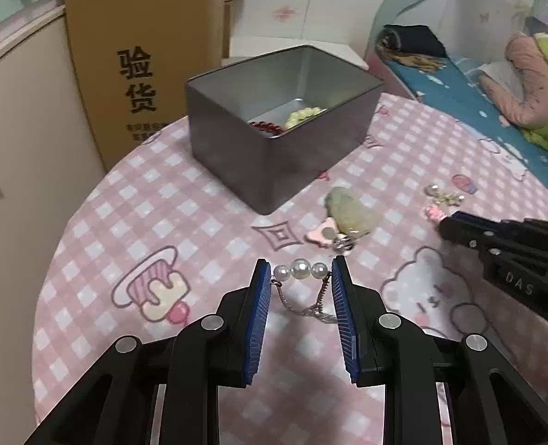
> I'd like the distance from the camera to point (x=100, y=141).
0.869 m.
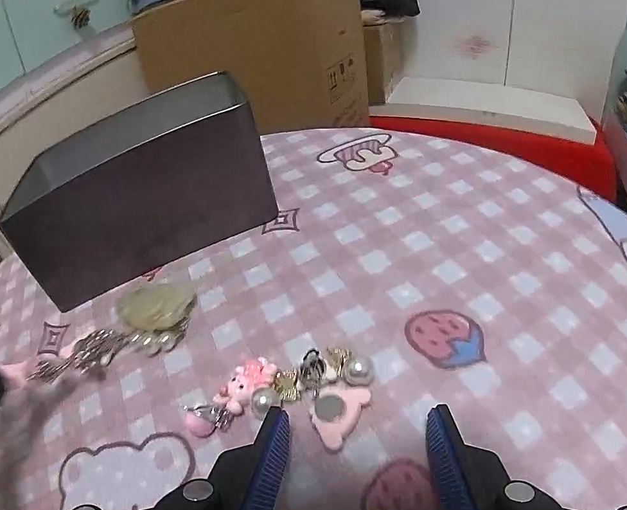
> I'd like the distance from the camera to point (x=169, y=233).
0.201 m.
